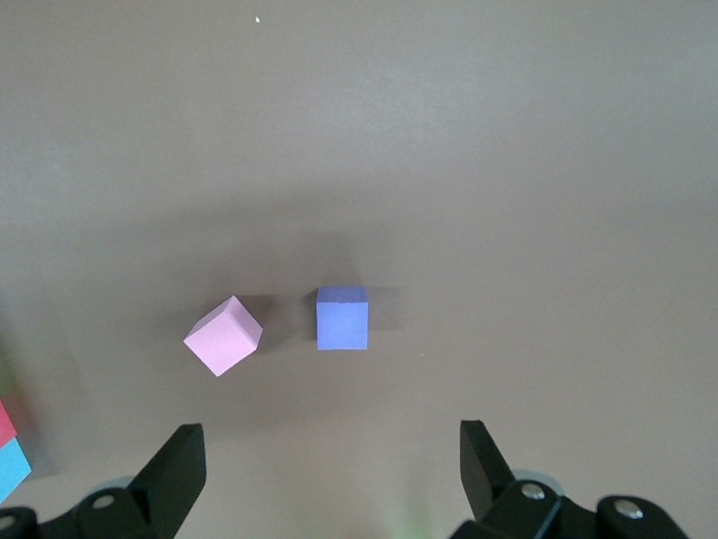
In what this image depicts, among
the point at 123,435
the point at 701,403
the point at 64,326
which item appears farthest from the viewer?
the point at 701,403

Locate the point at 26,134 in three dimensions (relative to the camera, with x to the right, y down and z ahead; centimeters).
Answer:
(-38.0, -15.5, 48.7)

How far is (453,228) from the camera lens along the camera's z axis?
0.547 metres

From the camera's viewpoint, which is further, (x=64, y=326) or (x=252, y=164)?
(x=64, y=326)

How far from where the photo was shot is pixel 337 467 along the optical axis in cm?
63.4

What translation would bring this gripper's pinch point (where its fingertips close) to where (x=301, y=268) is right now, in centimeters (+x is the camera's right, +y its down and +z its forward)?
(-6.5, -6.3, 38.6)

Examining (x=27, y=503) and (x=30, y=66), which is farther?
(x=27, y=503)

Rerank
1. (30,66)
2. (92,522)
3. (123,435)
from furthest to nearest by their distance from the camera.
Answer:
(123,435)
(30,66)
(92,522)

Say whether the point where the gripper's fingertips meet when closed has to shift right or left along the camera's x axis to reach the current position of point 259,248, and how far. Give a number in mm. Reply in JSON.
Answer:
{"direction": "left", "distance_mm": 115}

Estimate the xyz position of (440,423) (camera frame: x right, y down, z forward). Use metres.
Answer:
(0.114, 0.220, 0.624)

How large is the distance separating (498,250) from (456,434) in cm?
27.5

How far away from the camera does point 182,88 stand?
48.5 centimetres

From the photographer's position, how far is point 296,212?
530mm

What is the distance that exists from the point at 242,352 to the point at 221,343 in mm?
27

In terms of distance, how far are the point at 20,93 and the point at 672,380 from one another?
91.5 cm

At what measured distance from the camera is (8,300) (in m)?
0.536

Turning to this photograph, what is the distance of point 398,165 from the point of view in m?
0.523

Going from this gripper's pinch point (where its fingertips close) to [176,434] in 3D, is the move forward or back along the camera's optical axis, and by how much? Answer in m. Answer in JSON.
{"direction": "back", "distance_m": 0.020}

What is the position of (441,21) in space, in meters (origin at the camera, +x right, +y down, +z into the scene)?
(0.090, -0.280, 0.483)

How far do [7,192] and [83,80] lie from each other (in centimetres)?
16.2

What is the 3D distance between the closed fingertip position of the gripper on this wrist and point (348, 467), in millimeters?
524

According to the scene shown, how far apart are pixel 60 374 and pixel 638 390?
80.6cm

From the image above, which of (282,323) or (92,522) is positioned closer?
(92,522)

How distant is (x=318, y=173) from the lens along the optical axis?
520 mm

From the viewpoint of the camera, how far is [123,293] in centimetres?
54.3

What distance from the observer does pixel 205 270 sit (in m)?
0.542

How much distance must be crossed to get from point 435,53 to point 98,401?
618 millimetres
